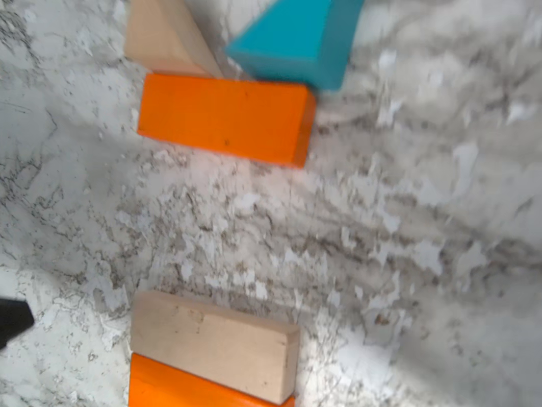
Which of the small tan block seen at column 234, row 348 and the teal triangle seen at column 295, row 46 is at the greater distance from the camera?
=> The small tan block
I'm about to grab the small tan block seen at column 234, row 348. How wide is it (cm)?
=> 3.2 cm
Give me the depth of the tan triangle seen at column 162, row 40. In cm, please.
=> 14.5 cm
